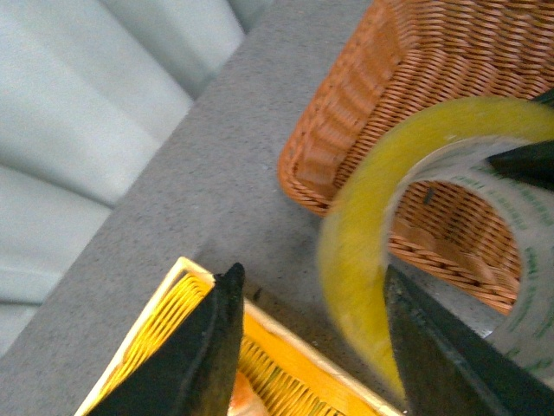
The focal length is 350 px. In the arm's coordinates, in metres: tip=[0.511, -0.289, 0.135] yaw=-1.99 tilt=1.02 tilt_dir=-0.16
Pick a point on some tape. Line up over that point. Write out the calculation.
Tape: pixel (352, 247)
Spot straight below the gripper: (320, 284)
Gap right in the image ≈ 0.012 m
Gap up in the image ≈ 0.008 m
Image right, in the arm's axes = (cos(yaw), sin(yaw)) = (cos(-1.99), sin(-1.99)) = (-0.407, -0.913)
Image up, in the arm's axes = (-sin(yaw), cos(yaw)) = (0.913, -0.407)
Move = gap right × image right + gap up × image up = 0.012 × (-0.407, -0.913) + 0.008 × (0.913, -0.407) = (0.002, -0.014) m
Target = tip + move = (0.511, -0.289) + (0.002, -0.014) = (0.513, -0.303) m
Length of the move = √(0.002² + (-0.014)²) = 0.014 m
Lined up to begin with (within 0.02 m)? 0.014 < 0.02, so yes
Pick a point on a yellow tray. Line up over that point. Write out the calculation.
Yellow tray: pixel (295, 380)
Spot straight below the gripper: (320, 284)
Gap right in the image ≈ -0.075 m
Gap up in the image ≈ -0.029 m
Image right, in the arm's axes = (cos(yaw), sin(yaw)) = (cos(-1.99), sin(-1.99)) = (-0.407, -0.913)
Image up, in the arm's axes = (-sin(yaw), cos(yaw)) = (0.913, -0.407)
Move = gap right × image right + gap up × image up = -0.075 × (-0.407, -0.913) + (-0.029) × (0.913, -0.407) = (0.004, 0.080) m
Target = tip + move = (0.511, -0.289) + (0.004, 0.080) = (0.515, -0.209) m
Length of the move = √(0.004² + 0.080²) = 0.080 m
Lined up to begin with (within 0.02 m)? 0.080 ≥ 0.02, so no
